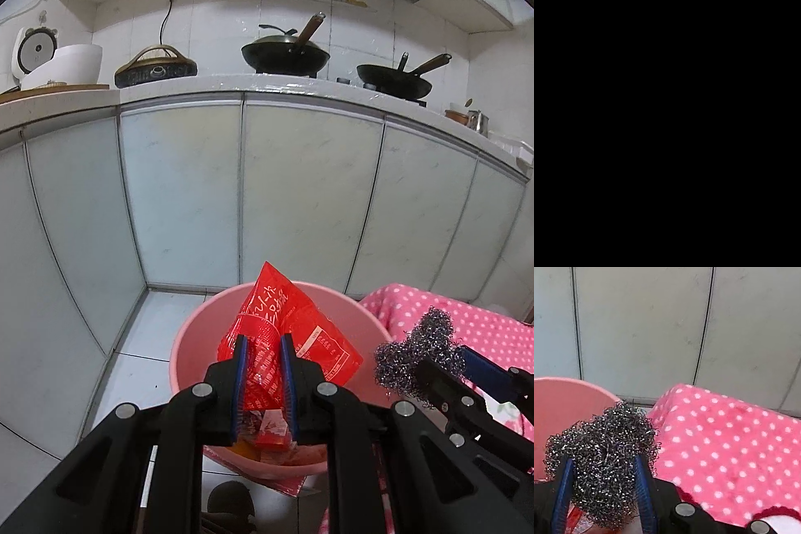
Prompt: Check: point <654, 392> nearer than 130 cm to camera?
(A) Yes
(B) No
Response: (A)

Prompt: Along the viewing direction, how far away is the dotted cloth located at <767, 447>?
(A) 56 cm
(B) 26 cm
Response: (B)

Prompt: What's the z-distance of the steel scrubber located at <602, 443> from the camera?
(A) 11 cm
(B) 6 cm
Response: (A)

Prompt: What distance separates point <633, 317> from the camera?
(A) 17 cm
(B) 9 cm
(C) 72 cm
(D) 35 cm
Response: (C)

